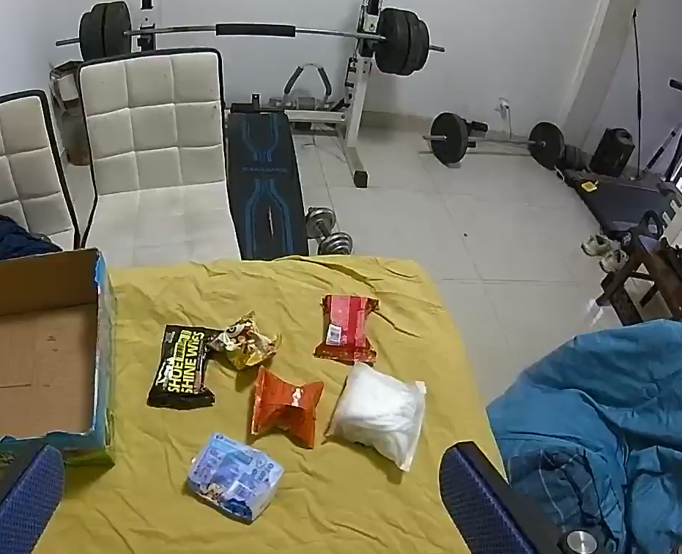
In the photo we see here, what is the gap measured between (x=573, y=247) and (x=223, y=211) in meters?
1.87

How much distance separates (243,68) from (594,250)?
6.701ft

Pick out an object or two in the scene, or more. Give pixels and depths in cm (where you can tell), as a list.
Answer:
- weight bench (262, 171): 180.9 cm
- white bag (376, 413): 51.3 cm
- blue cloth-covered seat (635, 427)

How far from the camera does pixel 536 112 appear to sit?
8.669 feet

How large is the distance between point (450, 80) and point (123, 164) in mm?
1926

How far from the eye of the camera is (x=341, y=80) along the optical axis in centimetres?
223.7

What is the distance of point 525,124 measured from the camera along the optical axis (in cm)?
271.4

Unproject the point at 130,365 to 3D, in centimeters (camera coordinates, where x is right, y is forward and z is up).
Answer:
(-27.5, 54.0, -11.6)

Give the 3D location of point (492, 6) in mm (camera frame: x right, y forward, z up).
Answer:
(888, 2035, 1454)

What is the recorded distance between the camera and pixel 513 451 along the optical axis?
2.754 ft

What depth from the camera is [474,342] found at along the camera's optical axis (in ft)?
5.38

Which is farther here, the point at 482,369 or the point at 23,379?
the point at 482,369

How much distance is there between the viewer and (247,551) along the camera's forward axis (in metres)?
0.42

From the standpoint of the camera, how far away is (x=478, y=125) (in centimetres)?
261.8

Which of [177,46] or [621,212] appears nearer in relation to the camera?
[177,46]

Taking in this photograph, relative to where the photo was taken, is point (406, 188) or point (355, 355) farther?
point (406, 188)

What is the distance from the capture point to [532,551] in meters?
0.07

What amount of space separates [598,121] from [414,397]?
3.08 m
